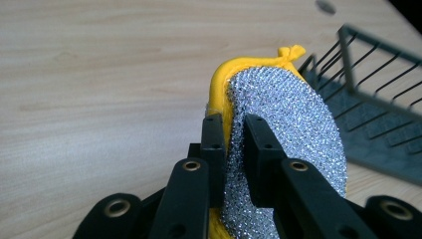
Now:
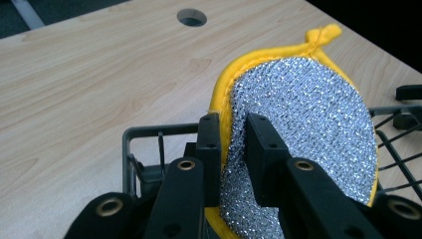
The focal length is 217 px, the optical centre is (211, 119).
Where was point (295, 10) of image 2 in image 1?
[403, 33]
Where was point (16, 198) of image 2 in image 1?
[217, 58]
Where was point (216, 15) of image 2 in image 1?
[342, 12]
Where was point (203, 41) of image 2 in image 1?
[331, 25]
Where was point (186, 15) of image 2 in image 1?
[321, 4]
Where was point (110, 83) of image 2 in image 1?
[270, 23]
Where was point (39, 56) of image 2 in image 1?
out of view
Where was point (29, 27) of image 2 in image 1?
out of view
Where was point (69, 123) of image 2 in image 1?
[245, 34]
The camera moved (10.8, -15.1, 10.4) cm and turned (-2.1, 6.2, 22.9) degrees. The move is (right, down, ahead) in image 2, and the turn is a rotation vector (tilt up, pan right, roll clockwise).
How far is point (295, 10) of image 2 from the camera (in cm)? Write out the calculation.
Match in image 1: (403, 33)
Lens distortion: small
Without the rotation = (403, 33) rotated by (2.1, -6.2, -22.9) degrees = (323, -30)
Parallax in y = -30 - 10 = -40 px
Pixels from centre = -30 - 119 = -149 px
Depth = (focal length · move down - pixels from centre · move ahead) / parallax = (217 · (-15.1) - (-149) · 10.4) / (-40) = (-3276.7 - (-1549.6)) / (-40) = -1727.1 / (-40) = 43.2 cm
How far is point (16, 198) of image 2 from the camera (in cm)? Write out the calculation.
Match in image 1: (217, 58)
Lens distortion: small
Without the rotation = (217, 58) rotated by (2.1, -6.2, -22.9) degrees = (168, 56)
Parallax in x = 168 - 16 = 152 px
Pixels from centre = 168 - 211 = -43 px
Depth = (focal length · move right - pixels from centre · move ahead) / parallax = (217 · 10.8 - (-43) · 10.4) / 152 = (2343.6 - (-447.2)) / 152 = 2790.8 / 152 = 18.4 cm
